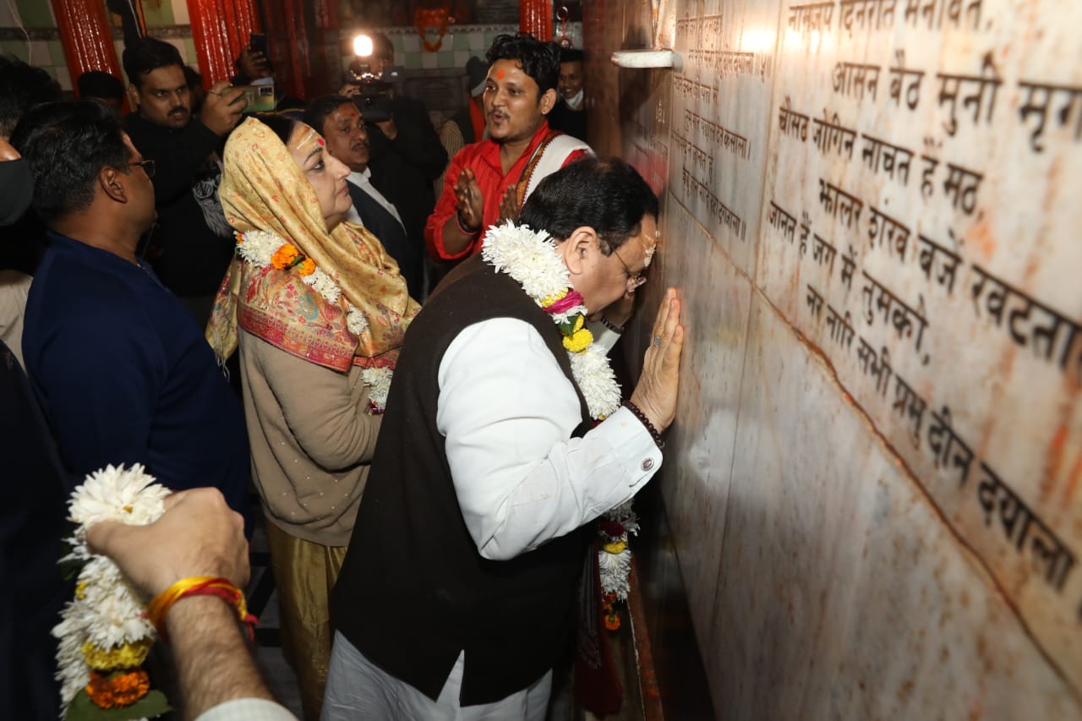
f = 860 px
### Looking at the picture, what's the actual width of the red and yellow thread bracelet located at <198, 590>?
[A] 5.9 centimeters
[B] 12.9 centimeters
[A]

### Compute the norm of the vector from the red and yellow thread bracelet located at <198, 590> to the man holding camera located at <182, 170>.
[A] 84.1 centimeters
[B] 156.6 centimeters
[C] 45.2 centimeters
[B]

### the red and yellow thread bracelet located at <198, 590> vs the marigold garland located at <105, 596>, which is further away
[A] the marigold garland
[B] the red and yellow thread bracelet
[A]

